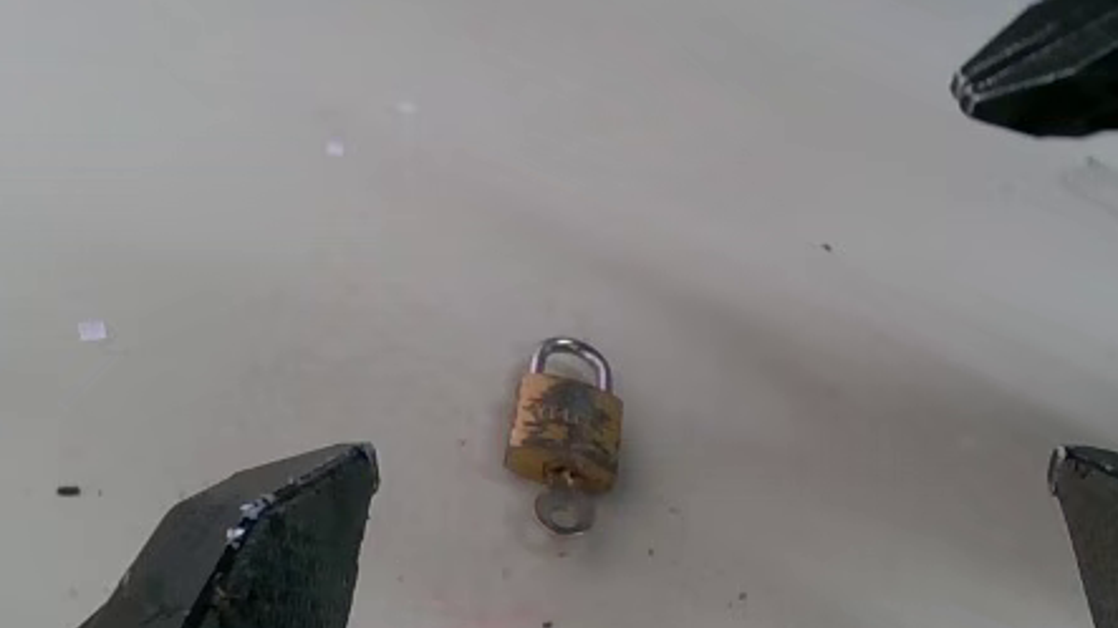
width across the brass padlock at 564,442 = 2.3 centimeters.
